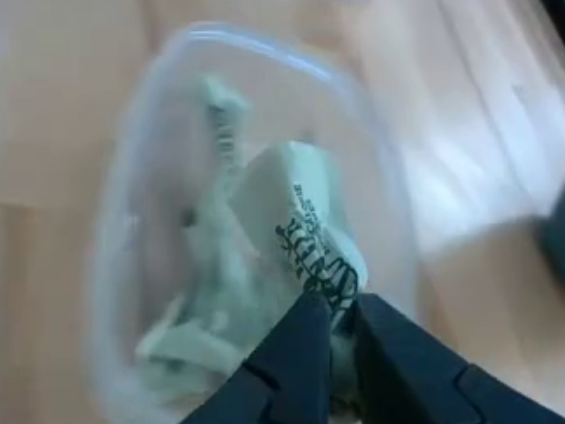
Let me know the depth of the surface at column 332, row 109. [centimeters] Roughly 28.5 cm.
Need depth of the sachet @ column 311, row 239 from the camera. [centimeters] That's 11.3 cm.
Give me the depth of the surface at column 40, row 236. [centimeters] Roughly 18.6 cm from the viewpoint.
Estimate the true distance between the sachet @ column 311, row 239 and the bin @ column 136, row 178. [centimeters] 11.7 cm or so.
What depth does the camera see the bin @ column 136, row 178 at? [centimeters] About 21.3 cm from the camera.
